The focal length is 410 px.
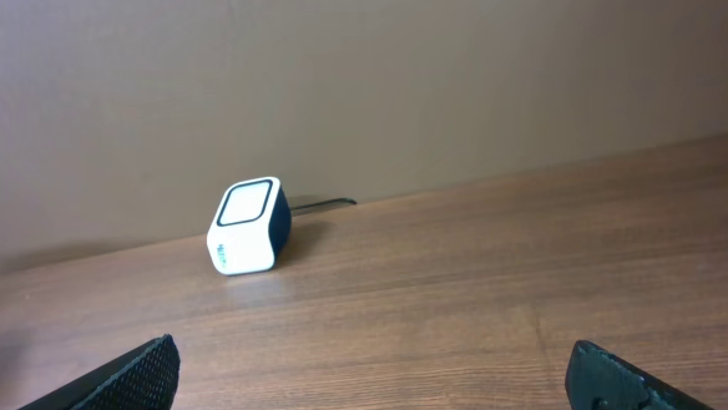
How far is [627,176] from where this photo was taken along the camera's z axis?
1.657 ft

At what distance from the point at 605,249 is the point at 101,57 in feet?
2.272

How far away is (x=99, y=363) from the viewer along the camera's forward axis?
0.441 m

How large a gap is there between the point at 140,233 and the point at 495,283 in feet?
2.037

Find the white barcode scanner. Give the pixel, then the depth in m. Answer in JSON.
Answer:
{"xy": [247, 227], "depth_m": 0.516}

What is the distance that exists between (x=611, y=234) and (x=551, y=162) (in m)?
0.203

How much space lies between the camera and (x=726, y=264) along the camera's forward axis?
1.085ft

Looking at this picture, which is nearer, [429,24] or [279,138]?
[429,24]

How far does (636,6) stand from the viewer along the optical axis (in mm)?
487

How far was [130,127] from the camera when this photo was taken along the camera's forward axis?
0.631m

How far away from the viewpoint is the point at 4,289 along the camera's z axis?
27.91 inches

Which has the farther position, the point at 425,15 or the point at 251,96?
the point at 251,96

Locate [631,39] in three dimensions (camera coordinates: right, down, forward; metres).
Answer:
(0.340, -0.210, 0.503)

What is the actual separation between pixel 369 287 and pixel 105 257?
0.549m

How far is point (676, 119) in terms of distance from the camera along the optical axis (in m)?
0.541

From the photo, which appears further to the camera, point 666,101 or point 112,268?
point 112,268

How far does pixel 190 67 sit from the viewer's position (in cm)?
57.9

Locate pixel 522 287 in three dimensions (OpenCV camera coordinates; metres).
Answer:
(0.149, 0.077, 0.373)
